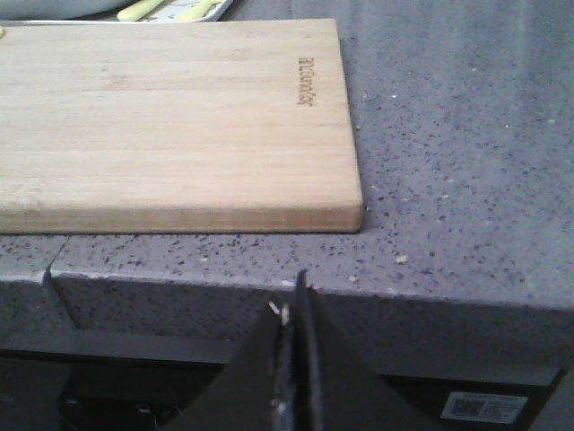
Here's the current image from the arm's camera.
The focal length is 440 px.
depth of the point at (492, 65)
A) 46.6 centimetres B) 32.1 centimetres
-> B) 32.1 centimetres
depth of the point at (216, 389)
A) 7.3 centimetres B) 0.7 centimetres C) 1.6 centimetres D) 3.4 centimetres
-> A) 7.3 centimetres
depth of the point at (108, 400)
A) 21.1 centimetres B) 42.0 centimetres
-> A) 21.1 centimetres
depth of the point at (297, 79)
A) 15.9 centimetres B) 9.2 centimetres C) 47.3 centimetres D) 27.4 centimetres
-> D) 27.4 centimetres
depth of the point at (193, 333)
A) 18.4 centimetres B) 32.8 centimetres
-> A) 18.4 centimetres
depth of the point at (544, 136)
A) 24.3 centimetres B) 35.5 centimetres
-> A) 24.3 centimetres
